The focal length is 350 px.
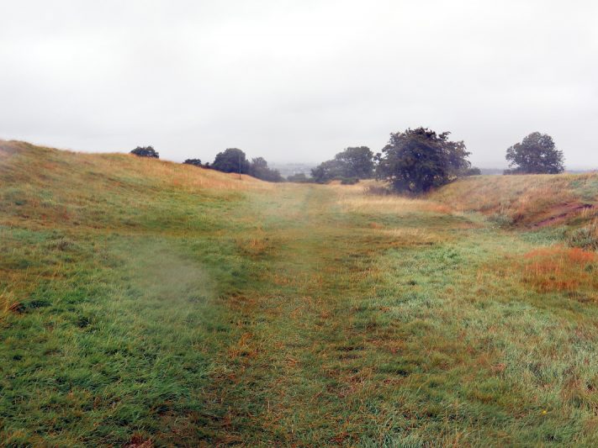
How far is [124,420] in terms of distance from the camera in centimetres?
412

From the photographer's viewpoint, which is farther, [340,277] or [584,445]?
[340,277]

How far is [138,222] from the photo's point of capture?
16086 mm

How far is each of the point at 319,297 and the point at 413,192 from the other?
35.6m

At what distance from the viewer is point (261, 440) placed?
3.93 m

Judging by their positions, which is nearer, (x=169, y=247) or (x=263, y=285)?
(x=263, y=285)

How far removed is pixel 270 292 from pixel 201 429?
15.8 ft

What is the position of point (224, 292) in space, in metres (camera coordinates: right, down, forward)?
(-1.78, 1.66, 8.60)

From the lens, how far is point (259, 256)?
12114mm

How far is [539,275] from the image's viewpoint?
9588mm

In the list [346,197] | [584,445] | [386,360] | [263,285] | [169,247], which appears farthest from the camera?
[346,197]

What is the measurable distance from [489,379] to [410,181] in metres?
38.6

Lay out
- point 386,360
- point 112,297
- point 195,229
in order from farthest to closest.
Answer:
point 195,229 → point 112,297 → point 386,360

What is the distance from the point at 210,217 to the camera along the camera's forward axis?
19.4 m

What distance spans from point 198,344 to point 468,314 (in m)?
5.47

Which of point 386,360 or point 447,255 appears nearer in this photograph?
point 386,360

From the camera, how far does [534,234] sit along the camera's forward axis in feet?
56.6

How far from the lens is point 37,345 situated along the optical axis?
508cm

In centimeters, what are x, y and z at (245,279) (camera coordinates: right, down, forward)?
(-145, 152, 966)

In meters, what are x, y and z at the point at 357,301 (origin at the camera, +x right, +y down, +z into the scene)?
(1.41, 1.84, 8.32)

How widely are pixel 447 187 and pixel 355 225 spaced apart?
2341 cm

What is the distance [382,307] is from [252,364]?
3573 millimetres

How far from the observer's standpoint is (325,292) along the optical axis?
8.98m
